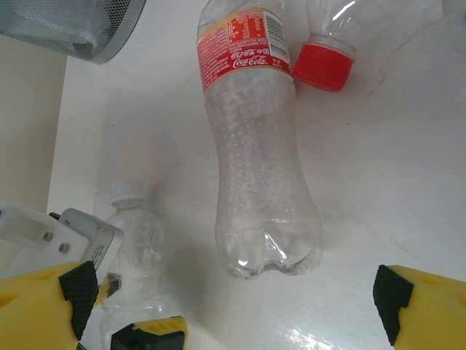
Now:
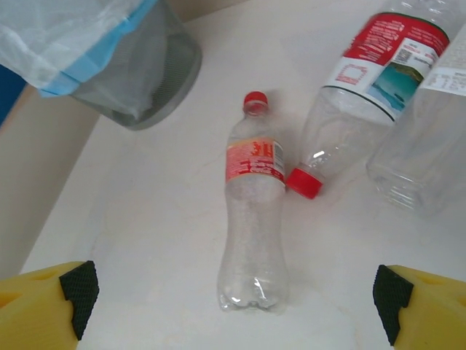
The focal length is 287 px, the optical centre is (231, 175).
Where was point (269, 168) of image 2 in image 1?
[262, 56]
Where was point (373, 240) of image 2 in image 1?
[453, 134]
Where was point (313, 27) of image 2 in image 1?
out of view
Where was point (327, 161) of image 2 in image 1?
[357, 19]
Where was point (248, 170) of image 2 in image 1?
[230, 66]
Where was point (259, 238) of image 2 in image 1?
[264, 167]
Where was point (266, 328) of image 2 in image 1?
[299, 282]
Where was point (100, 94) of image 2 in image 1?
[32, 20]
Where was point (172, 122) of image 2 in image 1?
[139, 38]
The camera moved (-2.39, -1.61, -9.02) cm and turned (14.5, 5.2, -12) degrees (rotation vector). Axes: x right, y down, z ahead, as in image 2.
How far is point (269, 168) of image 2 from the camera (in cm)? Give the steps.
In image 1: (262, 56)
Lens distortion: small
With the camera's turn undone = (262, 56) rotated by (-14.5, -5.2, 12) degrees = (250, 140)
Parallax in y = 140 − 168 = -28 px
Pixels from centre = 140 − 175 = -35 px
Depth = (focal length × move down − pixels from centre × move ahead) ÷ parallax = (287 × (-1.61) − (-35) × (-9.02)) ÷ (-28) = (-462.07 − 315.7) ÷ (-28) = -777.77 ÷ (-28) = 27.8 cm
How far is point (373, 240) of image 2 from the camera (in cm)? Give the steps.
In image 1: (453, 134)
Lens distortion: small
With the camera's turn undone = (453, 134) rotated by (-14.5, -5.2, 12) degrees = (413, 249)
Parallax in x = 413 − 373 = 40 px
Pixels from centre = 413 − 231 = 182 px
Depth = (focal length × move right − pixels from centre × move ahead) ÷ parallax = (287 × (-2.39) − 182 × (-9.02)) ÷ 40 = (-685.93 − (-1641.64)) ÷ 40 = 955.71 ÷ 40 = 23.9 cm
